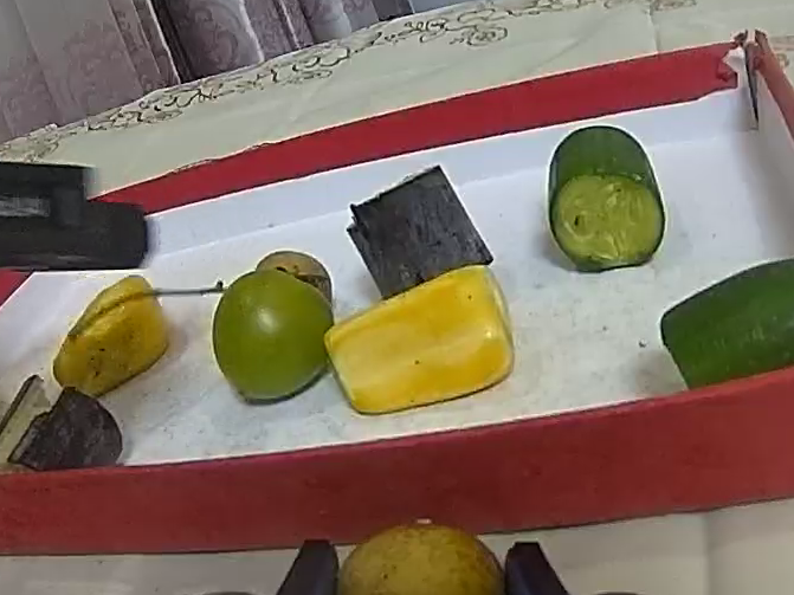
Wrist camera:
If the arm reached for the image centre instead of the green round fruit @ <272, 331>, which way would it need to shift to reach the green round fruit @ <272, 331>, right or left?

Left.

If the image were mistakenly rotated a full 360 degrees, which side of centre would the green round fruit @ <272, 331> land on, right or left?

Left.

